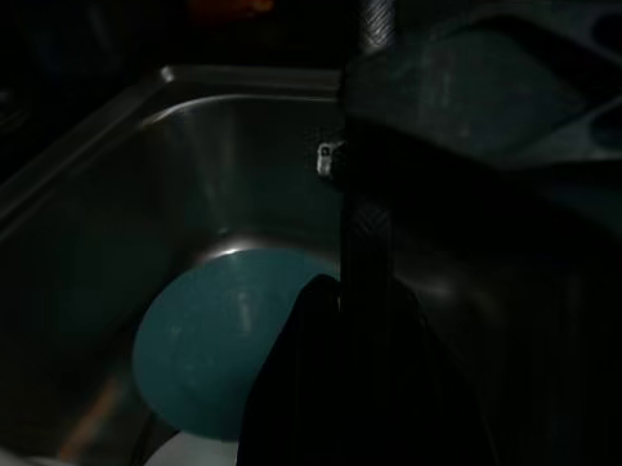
<question>Please tell me the depth of the spot at (245, 84) as seen from the camera.</question>
<answer>Roughly 46.4 cm</answer>
<question>How far is the spot at (389, 215) away from the spot at (354, 18)?</question>
<answer>Roughly 2.6 cm</answer>
<question>camera distance: the spot at (159, 364) less than the spot at (389, 215)? Yes or no?</question>
<answer>No</answer>
